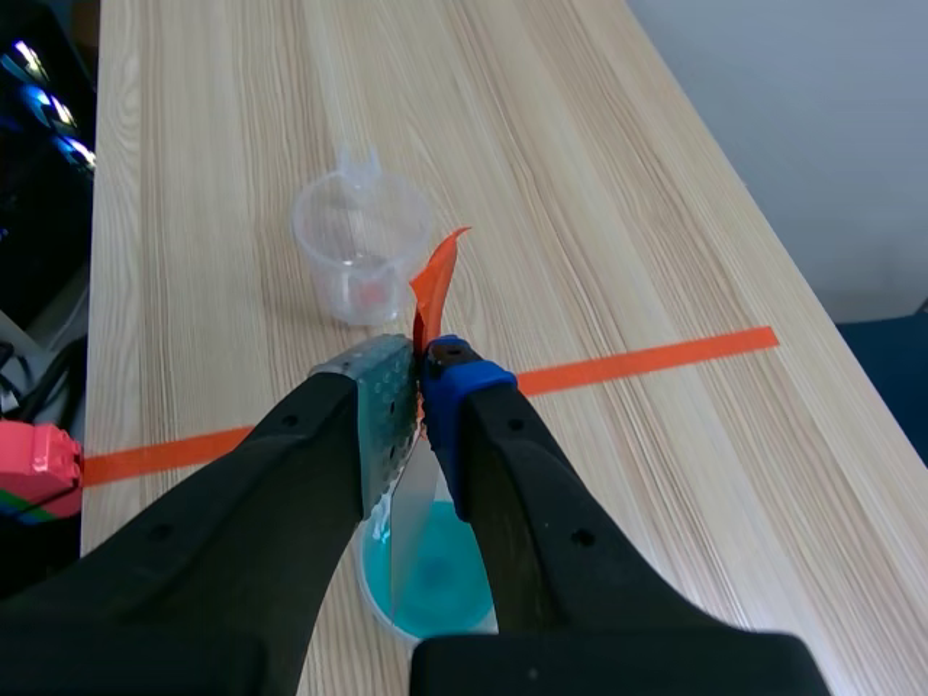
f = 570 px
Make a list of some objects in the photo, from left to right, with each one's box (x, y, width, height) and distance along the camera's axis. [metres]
- pink plastic object: [0, 420, 83, 103], 0.335 m
- orange tape strip: [84, 326, 695, 160], 0.366 m
- clear plastic cup: [291, 149, 141, 177], 0.481 m
- clear plastic cup: [357, 474, 140, 171], 0.352 m

